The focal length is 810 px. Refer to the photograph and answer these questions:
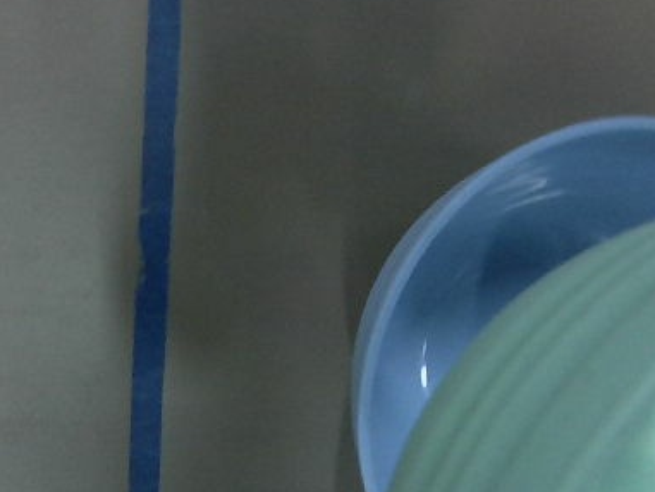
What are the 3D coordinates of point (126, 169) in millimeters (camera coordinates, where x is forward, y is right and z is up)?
(261, -65, 25)

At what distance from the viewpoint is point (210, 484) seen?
0.28 m

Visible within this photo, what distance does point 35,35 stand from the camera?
9.83 inches

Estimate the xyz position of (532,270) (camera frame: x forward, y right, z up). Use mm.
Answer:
(284, 72, -9)

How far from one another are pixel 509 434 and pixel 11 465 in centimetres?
21.1

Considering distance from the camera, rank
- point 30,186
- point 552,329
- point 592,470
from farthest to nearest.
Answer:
point 30,186 > point 552,329 > point 592,470

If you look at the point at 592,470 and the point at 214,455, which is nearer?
the point at 592,470

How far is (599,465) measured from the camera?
94 mm

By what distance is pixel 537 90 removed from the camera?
290 mm

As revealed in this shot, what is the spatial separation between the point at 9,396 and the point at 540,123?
0.677 feet

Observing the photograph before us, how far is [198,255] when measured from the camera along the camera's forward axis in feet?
0.89

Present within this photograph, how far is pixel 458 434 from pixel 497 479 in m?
0.01

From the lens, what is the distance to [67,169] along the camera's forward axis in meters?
0.26

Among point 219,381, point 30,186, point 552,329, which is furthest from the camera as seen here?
point 219,381

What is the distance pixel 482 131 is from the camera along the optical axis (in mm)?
288

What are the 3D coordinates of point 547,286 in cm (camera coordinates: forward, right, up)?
(12.6, 3.4, -0.6)

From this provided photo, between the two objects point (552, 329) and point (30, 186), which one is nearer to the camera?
point (552, 329)

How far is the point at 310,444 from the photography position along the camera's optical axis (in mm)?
289

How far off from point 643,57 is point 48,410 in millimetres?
245

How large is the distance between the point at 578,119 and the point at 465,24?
5.5 centimetres

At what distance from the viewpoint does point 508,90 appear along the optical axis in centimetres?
28.8

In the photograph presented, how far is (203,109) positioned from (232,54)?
0.02 m

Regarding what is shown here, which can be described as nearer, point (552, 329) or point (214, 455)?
point (552, 329)
